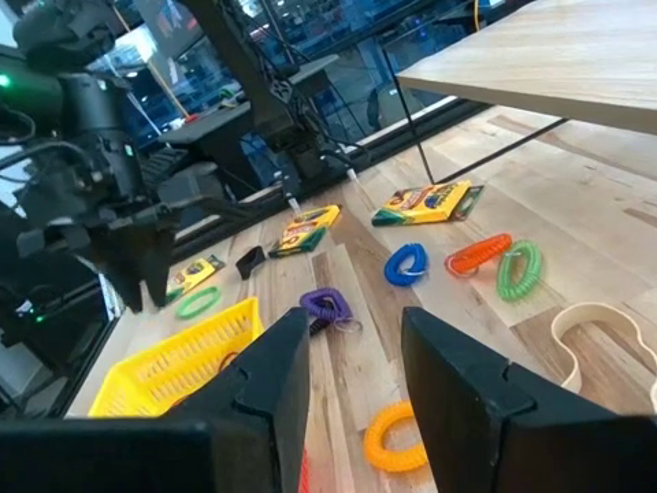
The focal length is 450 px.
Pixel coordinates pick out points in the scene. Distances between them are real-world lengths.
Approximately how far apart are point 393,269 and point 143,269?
0.750ft

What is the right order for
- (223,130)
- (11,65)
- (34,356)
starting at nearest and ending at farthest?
1. (11,65)
2. (223,130)
3. (34,356)

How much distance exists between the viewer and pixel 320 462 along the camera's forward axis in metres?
0.282

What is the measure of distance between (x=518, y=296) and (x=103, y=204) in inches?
12.95

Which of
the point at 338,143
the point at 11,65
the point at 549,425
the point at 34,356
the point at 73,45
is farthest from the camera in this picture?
the point at 34,356

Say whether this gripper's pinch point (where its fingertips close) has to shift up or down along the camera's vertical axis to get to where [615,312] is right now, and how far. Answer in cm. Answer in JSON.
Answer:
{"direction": "down", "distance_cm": 2.2}

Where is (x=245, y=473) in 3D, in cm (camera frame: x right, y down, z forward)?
(-0.9, 2.4, 4.6)

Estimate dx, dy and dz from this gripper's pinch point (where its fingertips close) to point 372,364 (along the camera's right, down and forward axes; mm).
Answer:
(24, 71, 228)

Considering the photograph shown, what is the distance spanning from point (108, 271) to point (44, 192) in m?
0.085

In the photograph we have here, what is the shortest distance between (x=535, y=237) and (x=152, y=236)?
329 millimetres

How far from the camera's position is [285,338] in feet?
0.276

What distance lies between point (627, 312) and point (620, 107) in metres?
0.143

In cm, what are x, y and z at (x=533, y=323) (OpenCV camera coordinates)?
(13.9, 5.3, 30.1)

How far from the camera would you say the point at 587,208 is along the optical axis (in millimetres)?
380

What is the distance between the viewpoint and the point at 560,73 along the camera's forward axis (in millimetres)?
262

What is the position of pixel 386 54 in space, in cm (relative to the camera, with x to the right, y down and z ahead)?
(45.1, -148.7, 342.1)

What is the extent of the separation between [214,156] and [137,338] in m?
0.644

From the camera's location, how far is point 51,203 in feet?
1.078

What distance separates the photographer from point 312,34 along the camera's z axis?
11.121ft

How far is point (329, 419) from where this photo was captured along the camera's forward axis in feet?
1.018

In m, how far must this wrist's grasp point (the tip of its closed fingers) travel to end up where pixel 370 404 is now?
0.216

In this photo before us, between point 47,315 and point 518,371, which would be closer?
point 518,371

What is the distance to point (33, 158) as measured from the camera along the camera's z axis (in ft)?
1.097

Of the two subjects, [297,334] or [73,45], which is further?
[73,45]

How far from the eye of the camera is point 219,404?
0.197 feet

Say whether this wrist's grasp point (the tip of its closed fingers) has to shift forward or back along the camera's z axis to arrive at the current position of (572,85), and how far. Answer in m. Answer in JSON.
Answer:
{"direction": "forward", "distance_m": 0.127}

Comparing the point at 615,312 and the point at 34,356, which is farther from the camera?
the point at 34,356
